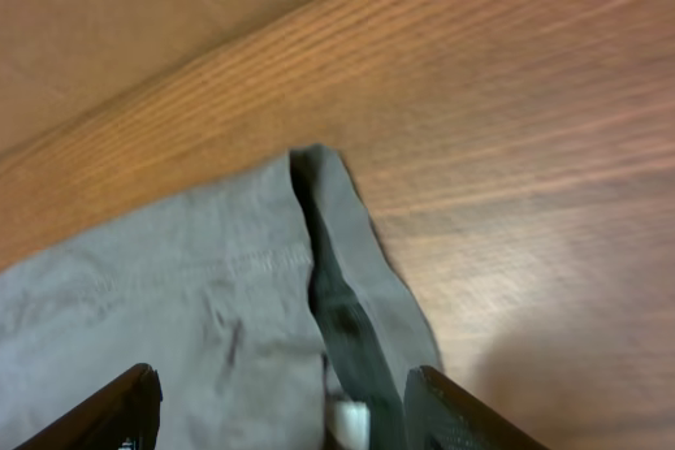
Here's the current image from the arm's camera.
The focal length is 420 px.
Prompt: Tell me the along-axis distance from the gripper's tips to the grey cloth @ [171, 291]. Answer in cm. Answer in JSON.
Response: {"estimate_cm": 16.2}

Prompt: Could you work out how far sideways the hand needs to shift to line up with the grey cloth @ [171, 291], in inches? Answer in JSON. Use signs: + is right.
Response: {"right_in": -2.9}

